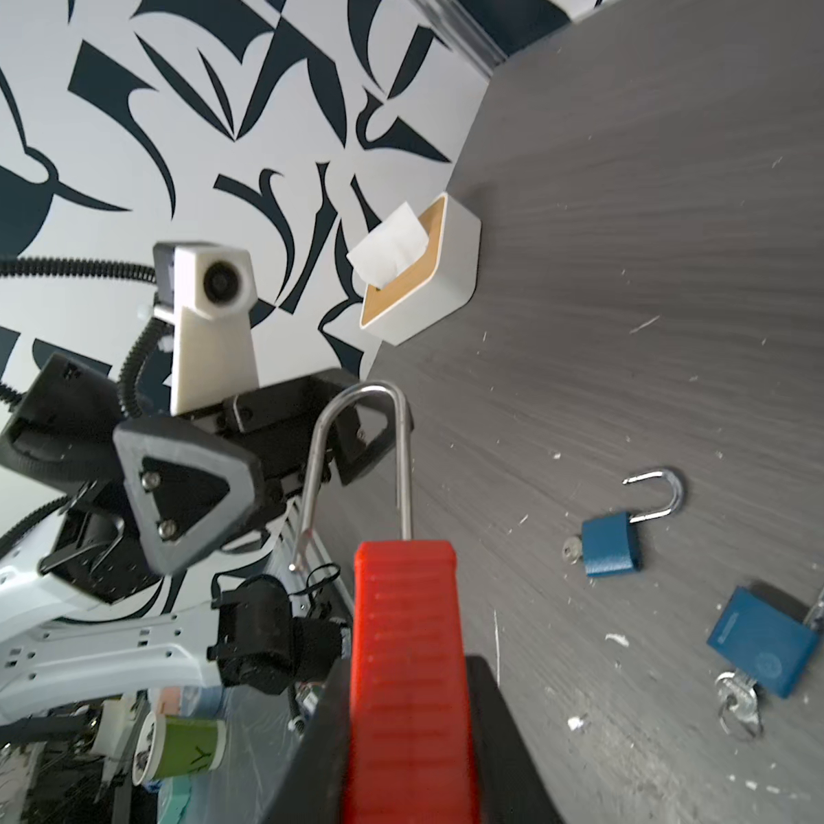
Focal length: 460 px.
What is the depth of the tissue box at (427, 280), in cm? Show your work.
True span ≈ 19.4 cm
Endpoints: (385, 341), (474, 215)
Apparent span = √((474 - 385)² + (341 - 215)²) = 154 px
Depth = focal length · true span / apparent span = 460 · 19.4 / 154 = 57.9 cm
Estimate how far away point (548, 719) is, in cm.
32.0
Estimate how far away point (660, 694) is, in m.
0.27
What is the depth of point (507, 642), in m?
0.37
